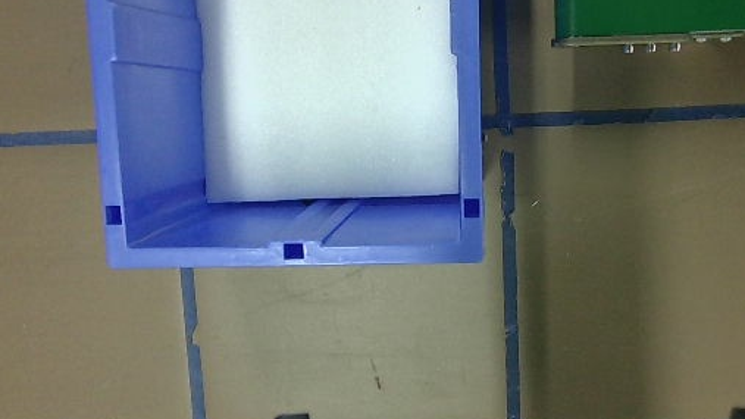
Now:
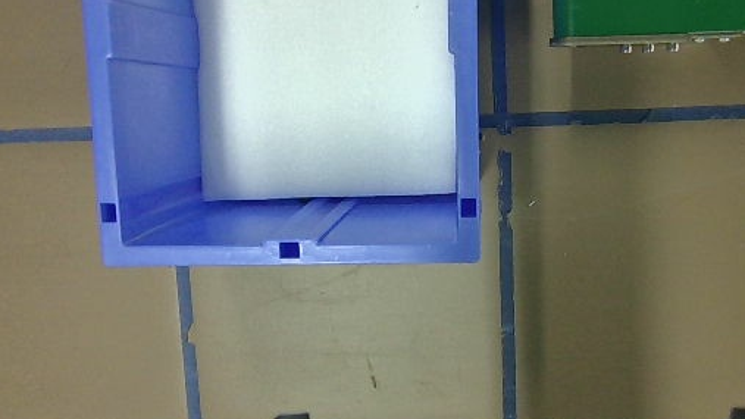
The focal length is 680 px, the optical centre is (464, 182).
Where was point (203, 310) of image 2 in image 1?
[207, 312]
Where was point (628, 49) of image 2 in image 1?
[629, 49]
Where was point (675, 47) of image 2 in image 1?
[676, 47]
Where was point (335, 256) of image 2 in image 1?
[339, 257]
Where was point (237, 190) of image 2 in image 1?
[241, 192]
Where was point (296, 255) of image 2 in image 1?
[300, 256]
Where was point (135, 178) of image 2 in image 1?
[140, 180]
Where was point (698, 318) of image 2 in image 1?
[701, 317]
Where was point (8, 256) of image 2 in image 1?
[12, 259]
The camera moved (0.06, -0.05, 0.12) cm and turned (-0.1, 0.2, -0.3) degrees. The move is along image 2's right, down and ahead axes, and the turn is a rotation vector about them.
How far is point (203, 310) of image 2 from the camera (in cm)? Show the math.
Match in image 1: (207, 312)
Lens distortion: small
With the camera's turn undone = (207, 312) rotated by (0.1, -0.2, 0.3) degrees = (204, 310)
Disparity in x = 204 - 203 = 1 px, too small to triangulate
Estimated depth ~ 50.9 cm
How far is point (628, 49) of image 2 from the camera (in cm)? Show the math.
Match in image 1: (629, 49)
Lens distortion: small
With the camera's turn undone = (629, 49) rotated by (0.1, -0.2, 0.3) degrees = (627, 49)
Disparity in x = 627 - 628 = -1 px, too small to triangulate
Estimated depth ~ 46.8 cm
